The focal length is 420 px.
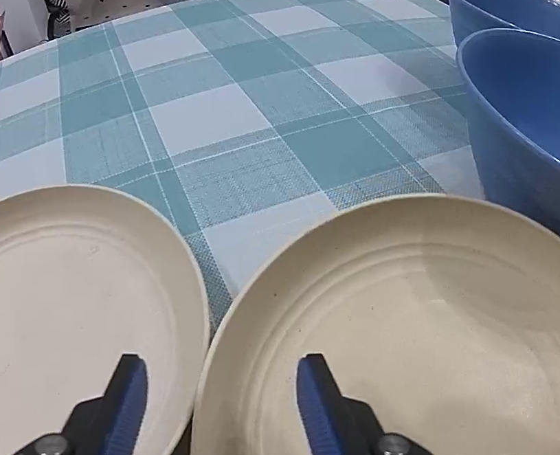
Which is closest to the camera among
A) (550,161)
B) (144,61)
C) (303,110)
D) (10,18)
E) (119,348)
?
(550,161)

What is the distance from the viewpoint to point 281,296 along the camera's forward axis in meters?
0.175

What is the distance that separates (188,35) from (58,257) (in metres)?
0.308

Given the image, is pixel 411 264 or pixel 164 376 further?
pixel 411 264

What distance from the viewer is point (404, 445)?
7.7 cm

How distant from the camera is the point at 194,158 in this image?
10.92 inches

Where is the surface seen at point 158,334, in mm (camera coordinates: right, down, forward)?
(-56, 50, 186)

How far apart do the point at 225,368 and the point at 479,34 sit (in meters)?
0.242

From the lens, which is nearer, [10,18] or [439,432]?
[439,432]

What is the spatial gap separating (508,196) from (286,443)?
16.0cm

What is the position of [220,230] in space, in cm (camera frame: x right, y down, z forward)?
(-3.3, 0.2, 23.6)

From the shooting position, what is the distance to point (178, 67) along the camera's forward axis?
36.8 cm

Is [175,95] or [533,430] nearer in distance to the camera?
[533,430]

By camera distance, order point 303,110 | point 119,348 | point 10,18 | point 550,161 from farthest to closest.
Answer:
point 10,18 > point 303,110 > point 119,348 > point 550,161

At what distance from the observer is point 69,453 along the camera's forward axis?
0.220 feet

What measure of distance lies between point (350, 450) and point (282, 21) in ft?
1.495

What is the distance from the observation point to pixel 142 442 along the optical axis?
0.494 feet

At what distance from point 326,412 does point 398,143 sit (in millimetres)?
236

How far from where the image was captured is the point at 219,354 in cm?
15.0

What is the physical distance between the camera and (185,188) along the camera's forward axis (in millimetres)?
259

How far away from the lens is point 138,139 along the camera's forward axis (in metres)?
0.295

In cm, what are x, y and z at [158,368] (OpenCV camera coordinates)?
(-5.3, 6.3, 17.5)

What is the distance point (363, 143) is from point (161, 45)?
0.254m
